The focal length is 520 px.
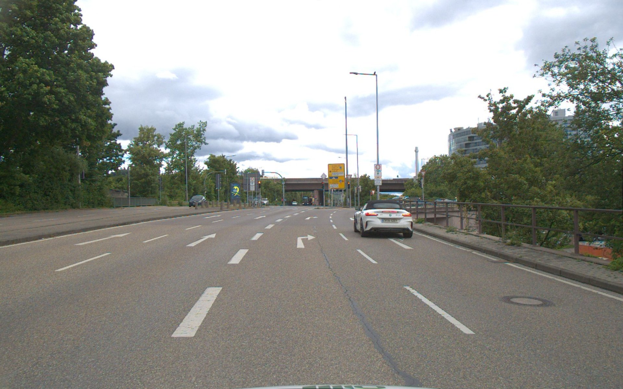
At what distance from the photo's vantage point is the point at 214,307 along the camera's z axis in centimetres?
697

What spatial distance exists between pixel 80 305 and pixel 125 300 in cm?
58

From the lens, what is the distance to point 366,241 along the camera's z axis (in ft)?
56.1

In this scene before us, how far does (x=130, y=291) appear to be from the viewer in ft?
26.5

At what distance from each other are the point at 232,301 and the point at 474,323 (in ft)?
10.8

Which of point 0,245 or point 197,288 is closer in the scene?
point 197,288

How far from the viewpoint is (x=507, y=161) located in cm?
2072

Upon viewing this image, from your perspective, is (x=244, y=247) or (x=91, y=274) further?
(x=244, y=247)

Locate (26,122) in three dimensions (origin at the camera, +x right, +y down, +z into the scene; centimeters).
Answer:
(-2065, -468, 3728)

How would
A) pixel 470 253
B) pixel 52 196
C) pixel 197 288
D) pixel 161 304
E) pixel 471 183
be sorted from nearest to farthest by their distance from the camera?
pixel 161 304, pixel 197 288, pixel 470 253, pixel 471 183, pixel 52 196

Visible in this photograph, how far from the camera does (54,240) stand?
16.6m

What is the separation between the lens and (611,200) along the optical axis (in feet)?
44.4

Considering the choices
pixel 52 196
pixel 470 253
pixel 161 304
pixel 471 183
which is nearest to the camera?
pixel 161 304

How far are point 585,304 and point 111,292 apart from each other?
23.0 ft

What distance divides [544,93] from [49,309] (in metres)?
11.1

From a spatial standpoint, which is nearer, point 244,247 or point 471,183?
point 244,247

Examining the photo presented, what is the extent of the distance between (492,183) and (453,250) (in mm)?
9070

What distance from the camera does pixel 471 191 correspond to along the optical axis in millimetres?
22466

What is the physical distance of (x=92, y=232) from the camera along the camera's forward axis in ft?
64.8

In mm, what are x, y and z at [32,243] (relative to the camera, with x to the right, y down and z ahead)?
(-8356, 1461, 15404)

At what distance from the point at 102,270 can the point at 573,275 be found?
9144mm

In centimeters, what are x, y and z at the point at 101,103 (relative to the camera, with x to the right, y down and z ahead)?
(-1440, -563, 3509)

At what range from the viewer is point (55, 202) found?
4063 centimetres
